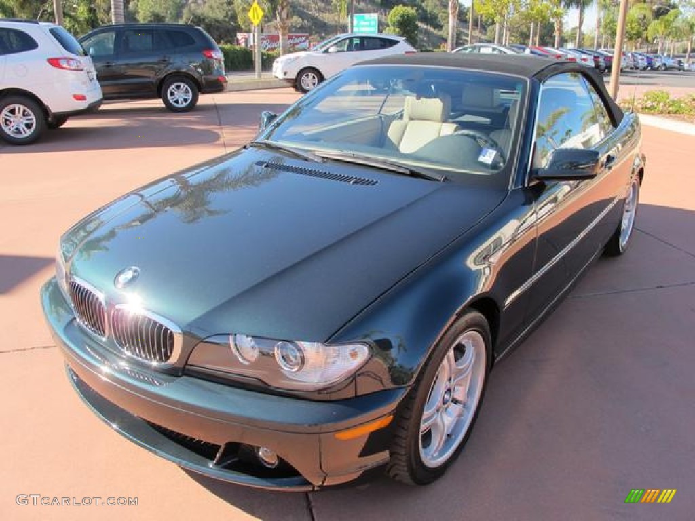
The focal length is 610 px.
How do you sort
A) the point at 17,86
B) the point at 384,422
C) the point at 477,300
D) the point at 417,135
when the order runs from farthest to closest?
the point at 17,86 → the point at 417,135 → the point at 477,300 → the point at 384,422

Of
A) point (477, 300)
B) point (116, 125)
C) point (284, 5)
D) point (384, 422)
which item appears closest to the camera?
point (384, 422)

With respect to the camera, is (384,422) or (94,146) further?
(94,146)

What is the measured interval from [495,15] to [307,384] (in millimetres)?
44089

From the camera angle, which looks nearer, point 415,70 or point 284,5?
point 415,70

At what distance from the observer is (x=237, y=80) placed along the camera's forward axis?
72.4 ft

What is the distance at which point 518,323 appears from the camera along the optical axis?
297cm

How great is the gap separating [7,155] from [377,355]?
823 centimetres

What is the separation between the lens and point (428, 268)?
2.29 meters

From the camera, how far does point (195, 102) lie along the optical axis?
505 inches

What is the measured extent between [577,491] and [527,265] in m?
1.02

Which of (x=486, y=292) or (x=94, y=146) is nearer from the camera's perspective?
(x=486, y=292)

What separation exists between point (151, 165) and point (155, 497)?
613 centimetres

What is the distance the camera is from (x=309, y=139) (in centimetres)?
361

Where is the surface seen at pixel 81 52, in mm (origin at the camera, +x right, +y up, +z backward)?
(-4209, 3286, -9625)

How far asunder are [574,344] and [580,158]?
122cm

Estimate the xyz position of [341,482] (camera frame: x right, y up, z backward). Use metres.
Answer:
(-0.02, -0.76, -2.08)

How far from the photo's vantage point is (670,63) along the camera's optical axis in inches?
2148

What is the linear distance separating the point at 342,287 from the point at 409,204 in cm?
76

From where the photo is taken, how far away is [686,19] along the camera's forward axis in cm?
6856

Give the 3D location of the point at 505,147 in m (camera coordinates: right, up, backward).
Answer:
(0.81, 0.58, -3.12)

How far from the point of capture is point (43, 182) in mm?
6988

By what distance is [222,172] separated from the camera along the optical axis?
3.27 meters
